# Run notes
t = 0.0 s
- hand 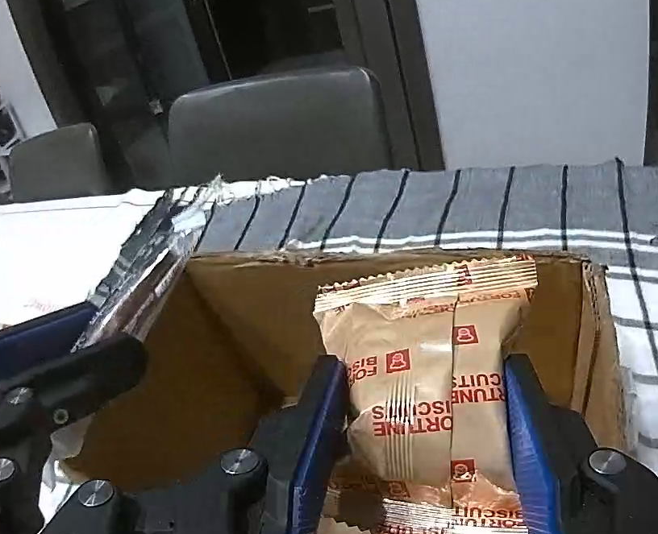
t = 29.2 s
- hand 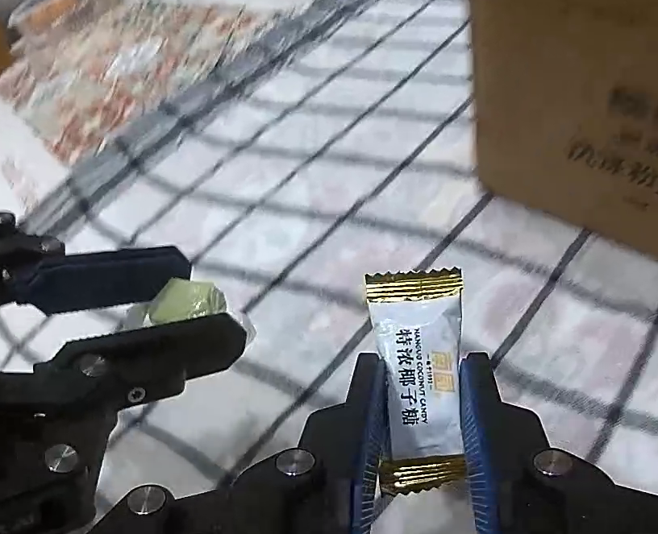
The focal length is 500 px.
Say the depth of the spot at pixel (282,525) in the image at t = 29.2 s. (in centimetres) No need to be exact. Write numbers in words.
Seven centimetres.

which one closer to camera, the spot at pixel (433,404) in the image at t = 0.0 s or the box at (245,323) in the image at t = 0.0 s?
The spot at pixel (433,404) in the image at t = 0.0 s.

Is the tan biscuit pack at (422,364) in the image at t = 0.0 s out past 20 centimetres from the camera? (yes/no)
No.

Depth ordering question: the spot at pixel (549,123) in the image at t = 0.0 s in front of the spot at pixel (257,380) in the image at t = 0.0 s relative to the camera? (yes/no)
No.

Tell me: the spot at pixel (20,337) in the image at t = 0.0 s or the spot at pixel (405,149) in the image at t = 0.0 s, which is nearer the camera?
The spot at pixel (20,337) in the image at t = 0.0 s.

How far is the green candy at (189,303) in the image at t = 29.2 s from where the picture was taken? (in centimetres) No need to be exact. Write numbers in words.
Fifteen centimetres.

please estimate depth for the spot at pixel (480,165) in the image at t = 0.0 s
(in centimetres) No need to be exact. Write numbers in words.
One hundred forty centimetres.

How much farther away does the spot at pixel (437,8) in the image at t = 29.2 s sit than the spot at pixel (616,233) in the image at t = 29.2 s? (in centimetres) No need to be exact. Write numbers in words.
Twenty-two centimetres.

